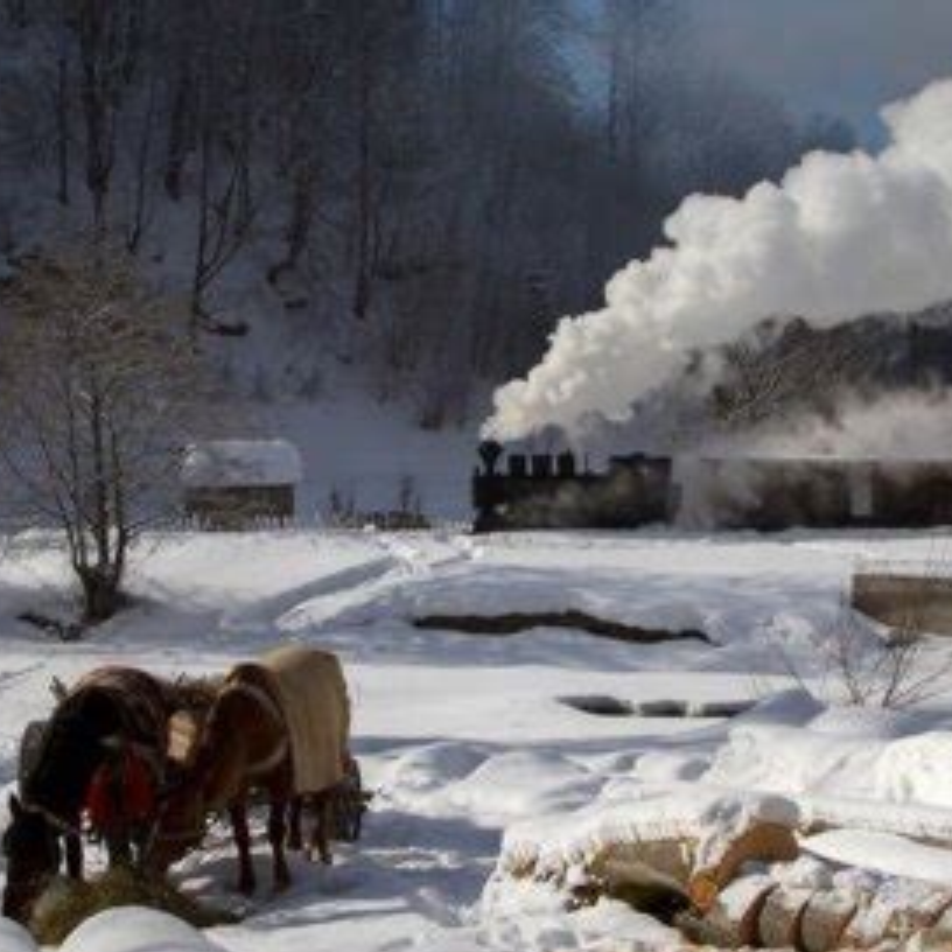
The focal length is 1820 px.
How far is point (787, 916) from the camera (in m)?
8.27
